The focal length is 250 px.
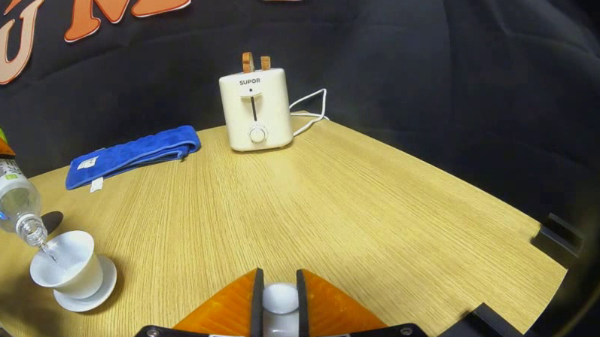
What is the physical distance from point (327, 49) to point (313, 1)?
19.2 cm

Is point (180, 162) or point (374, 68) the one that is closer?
point (180, 162)

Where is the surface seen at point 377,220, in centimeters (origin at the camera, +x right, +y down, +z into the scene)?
(8.7, 6.4, 25.4)

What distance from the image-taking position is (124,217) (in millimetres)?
278

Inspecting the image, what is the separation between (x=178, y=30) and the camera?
494 mm

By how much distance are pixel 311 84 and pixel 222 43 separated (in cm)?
31.6

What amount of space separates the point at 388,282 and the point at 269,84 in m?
0.41

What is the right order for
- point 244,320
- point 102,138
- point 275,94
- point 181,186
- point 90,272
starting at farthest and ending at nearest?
1. point 102,138
2. point 275,94
3. point 181,186
4. point 90,272
5. point 244,320

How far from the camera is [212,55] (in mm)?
573

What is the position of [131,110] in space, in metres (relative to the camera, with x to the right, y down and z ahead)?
(-0.472, -0.188, 0.545)

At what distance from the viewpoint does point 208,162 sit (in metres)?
0.46

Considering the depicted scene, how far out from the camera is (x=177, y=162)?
0.48 m

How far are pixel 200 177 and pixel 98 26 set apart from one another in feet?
1.95

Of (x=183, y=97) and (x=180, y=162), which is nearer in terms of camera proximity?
(x=180, y=162)

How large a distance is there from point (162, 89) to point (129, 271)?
0.57 m

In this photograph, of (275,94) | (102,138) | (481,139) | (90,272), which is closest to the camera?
(90,272)

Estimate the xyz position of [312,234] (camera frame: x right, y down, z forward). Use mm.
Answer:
(14, 77, 241)

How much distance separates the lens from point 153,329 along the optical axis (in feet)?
0.20

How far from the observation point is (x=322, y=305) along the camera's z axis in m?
0.10

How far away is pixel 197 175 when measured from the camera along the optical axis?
0.40m

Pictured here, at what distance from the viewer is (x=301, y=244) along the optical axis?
22.7 cm

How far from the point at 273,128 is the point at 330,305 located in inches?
16.19
